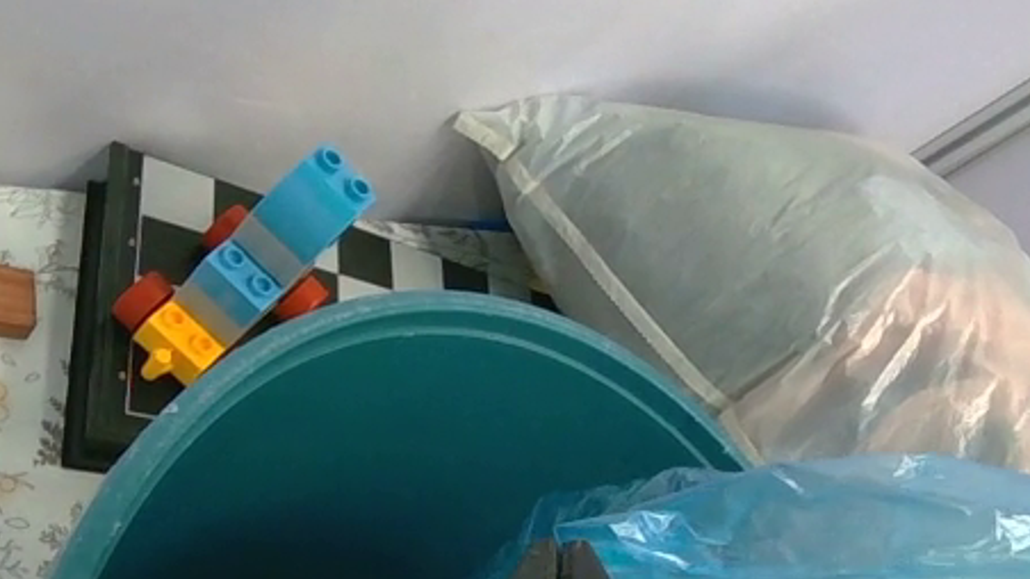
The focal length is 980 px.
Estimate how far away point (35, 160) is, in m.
0.467
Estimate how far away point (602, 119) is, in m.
0.564
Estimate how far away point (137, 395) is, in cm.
43.5
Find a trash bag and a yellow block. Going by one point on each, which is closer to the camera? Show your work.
Trash bag: at (857, 575), depth ≈ 18.3 cm
Yellow block: at (178, 345), depth ≈ 42.7 cm
Depths: 18.3 < 42.7
Closer to the camera: trash bag
